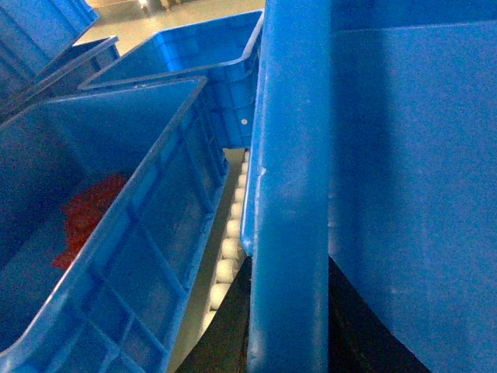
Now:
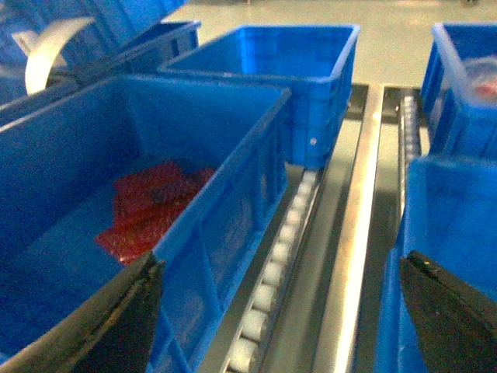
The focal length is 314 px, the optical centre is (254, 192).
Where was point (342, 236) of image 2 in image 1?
hidden
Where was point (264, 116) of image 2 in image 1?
[183, 105]
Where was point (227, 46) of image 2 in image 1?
[148, 53]
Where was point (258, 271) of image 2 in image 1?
[217, 250]
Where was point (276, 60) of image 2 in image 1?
[199, 57]
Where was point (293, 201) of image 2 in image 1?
[238, 181]
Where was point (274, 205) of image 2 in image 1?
[220, 188]
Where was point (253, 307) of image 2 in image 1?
[217, 282]
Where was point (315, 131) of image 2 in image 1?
[243, 111]
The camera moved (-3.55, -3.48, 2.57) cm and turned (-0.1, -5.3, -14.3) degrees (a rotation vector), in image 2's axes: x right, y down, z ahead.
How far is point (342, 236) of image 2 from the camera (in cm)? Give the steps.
In image 1: hidden, so can't triangulate
Depth by eye ≈ 46.1 cm
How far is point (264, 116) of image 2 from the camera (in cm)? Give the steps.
In image 1: (183, 105)
Lens distortion: small
Without the rotation = (183, 105) rotated by (0.1, 5.3, 14.3) degrees = (236, 94)
Disparity in x = 236 − 264 = -28 px
Pixels from centre = 236 − 254 = -18 px
Depth = (focal length × move right − pixels from centre × move ahead) / disparity = (314 × (-3.55) − (-18) × 2.57) / (-28) = (-1114.7 − (-46.26)) / (-28) = -1068.44 / (-28) = 38.2 cm
